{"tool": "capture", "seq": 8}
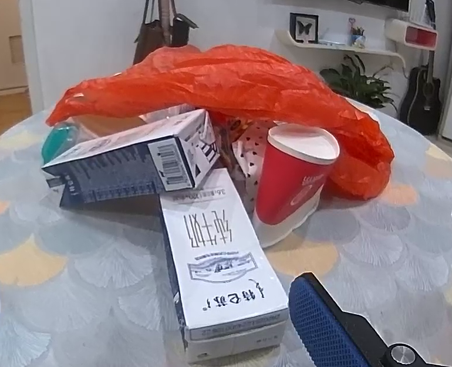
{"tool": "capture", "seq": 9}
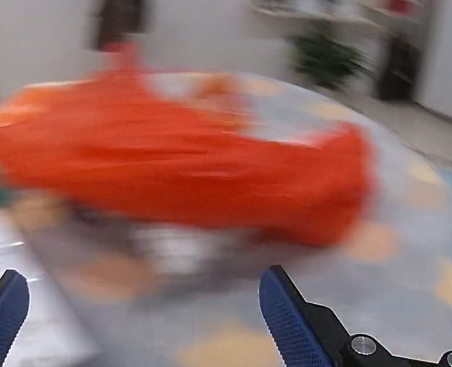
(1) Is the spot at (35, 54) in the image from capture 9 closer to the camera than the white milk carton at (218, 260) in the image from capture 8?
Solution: No.
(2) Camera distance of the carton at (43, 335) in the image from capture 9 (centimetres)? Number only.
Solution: 16.1
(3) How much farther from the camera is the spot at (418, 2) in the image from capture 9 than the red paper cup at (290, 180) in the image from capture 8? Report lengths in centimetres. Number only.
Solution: 198.4
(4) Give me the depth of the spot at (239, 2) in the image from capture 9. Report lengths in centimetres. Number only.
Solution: 178.8
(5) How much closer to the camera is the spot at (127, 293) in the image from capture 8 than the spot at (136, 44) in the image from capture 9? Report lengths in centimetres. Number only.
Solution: 149.3
